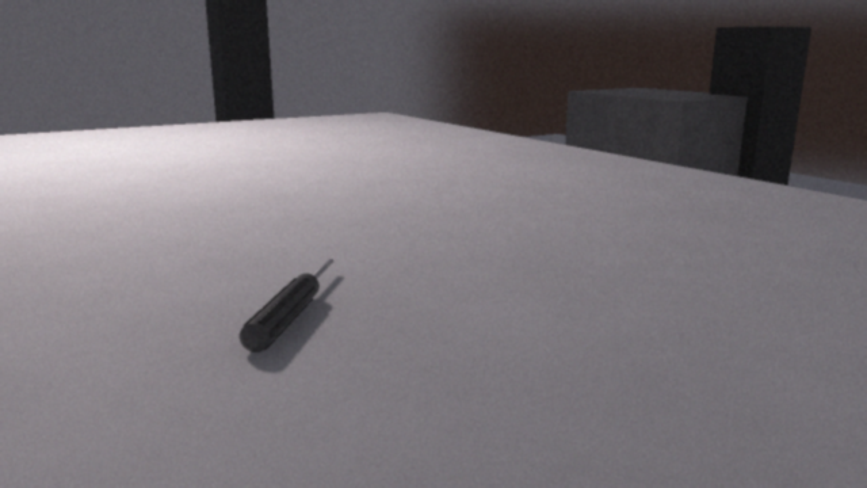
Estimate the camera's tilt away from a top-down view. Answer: 73°
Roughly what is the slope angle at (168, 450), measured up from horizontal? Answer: 0°
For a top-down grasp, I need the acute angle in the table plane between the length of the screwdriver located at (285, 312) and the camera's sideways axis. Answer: 81°
